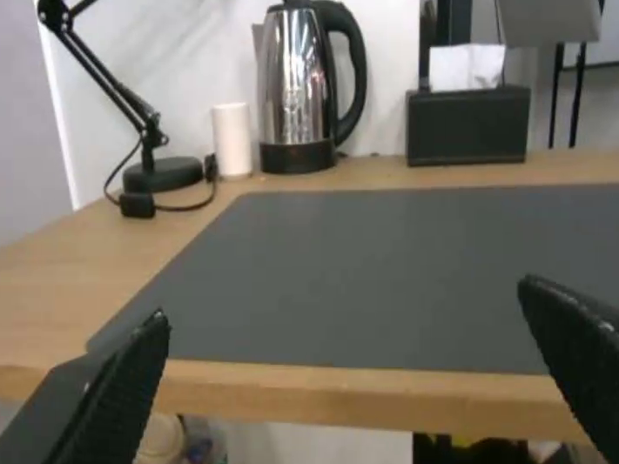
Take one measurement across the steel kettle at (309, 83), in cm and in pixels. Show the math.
Actual size ≈ 19.8 cm
Endpoints: (258, 83), (366, 83)
Apparent size = 366 - 258 = 108 px
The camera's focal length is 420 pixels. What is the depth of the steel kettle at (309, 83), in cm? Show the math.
Distance = focal length * actual size / apparent size = 420 * 19.8 / 108 = 77.0 cm
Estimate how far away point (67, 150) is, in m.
1.012
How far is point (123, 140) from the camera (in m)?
0.975
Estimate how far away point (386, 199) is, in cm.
56.9
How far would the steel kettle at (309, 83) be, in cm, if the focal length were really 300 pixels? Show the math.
Distance = focal length * actual size / apparent size = 300 * 19.8 / 108 = 55.0 cm
